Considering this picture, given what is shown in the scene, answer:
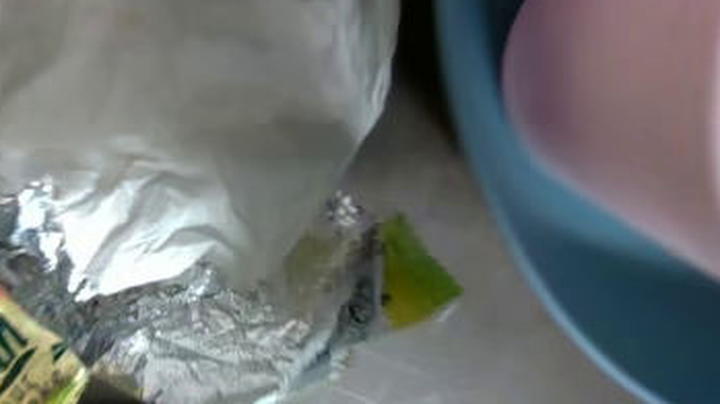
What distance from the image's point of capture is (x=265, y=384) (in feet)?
0.42

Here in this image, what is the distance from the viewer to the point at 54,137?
130 mm

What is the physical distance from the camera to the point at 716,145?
0.276 ft

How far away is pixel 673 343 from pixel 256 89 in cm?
10.7

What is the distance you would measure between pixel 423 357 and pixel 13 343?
101 mm

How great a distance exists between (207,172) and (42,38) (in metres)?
0.04

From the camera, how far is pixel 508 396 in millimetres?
183

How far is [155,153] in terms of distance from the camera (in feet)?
0.43

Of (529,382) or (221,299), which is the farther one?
(529,382)

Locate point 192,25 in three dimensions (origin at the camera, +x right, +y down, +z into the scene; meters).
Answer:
(-0.034, -0.036, 0.134)

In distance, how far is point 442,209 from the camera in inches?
6.67

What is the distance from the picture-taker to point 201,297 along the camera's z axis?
0.450 ft

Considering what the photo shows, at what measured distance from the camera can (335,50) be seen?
5.60 inches

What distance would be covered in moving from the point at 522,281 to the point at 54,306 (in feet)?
0.38

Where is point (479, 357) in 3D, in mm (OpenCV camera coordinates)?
(30, 41, 179)

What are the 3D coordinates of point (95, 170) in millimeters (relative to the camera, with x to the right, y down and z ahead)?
(-54, -7, 131)

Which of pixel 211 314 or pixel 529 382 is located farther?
pixel 529 382

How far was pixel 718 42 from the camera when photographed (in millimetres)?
83

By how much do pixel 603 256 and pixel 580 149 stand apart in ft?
0.19

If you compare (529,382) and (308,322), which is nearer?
(308,322)

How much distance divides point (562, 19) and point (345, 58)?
0.04 meters
